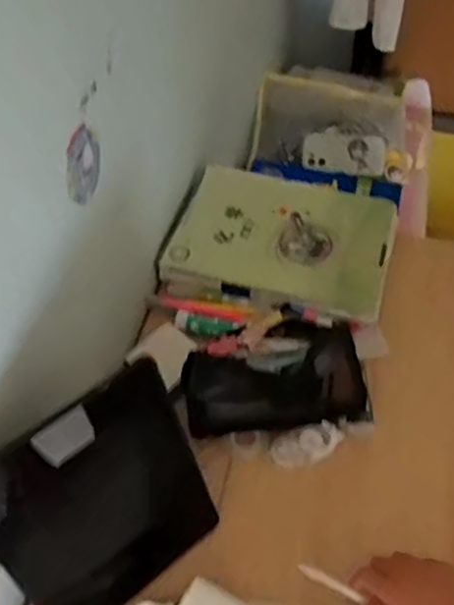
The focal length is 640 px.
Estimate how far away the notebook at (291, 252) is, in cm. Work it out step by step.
Edges: (177, 222), (388, 266)
Real size ≈ 30.8 cm
Size in the image = sqrt((388 - 177)^2 + (266 - 222)^2) = 216 px
Distance from the camera = focal length * real size / size in the image = 640 * 30.8 / 216 = 91.3 cm
